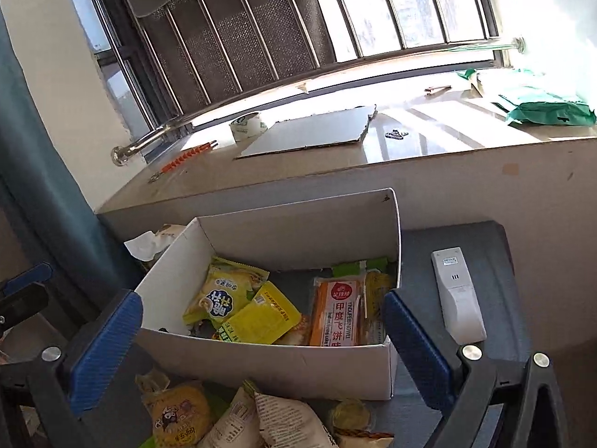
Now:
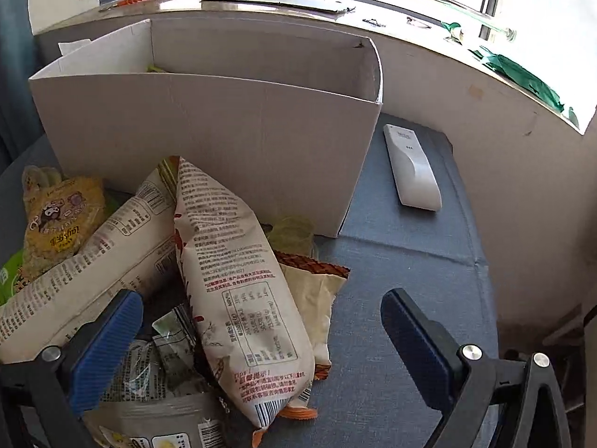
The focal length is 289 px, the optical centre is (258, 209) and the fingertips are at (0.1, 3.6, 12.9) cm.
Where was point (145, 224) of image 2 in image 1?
[241, 433]
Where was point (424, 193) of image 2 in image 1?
[468, 332]
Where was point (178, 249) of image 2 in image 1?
[265, 446]
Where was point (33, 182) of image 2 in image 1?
[146, 386]
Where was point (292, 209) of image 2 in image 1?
[349, 394]
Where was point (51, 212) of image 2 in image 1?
[169, 416]
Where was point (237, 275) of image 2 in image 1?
out of view
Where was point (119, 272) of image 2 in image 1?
out of view
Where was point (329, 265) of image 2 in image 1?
[378, 433]
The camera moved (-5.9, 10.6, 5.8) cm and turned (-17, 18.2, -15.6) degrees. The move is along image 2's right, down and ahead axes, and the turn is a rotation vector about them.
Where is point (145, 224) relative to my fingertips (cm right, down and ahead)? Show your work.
Match in image 1: (241, 433)
Lens distortion: too large to triangulate
Estimated depth ≈ 16.8 cm
Right of the camera ≈ -6.9 cm
Down from the camera ≈ 0.9 cm
Offset = (right, down, depth) − fingertips = (-6.9, 0.9, 16.8) − (0.1, 3.6, 12.9) = (-7.0, -2.7, 3.9) cm
Would the fingertips close on that exact spot? no
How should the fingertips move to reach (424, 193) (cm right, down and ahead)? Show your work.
Match in image 1: (468, 332)
Lens distortion: too large to triangulate
Estimated depth ≈ 24.6 cm
Right of the camera ≈ 16.1 cm
Down from the camera ≈ -1.6 cm
Offset = (right, down, depth) − fingertips = (16.1, -1.6, 24.6) − (0.1, 3.6, 12.9) = (16.0, -5.2, 11.7) cm
Would the fingertips close on that exact spot? no
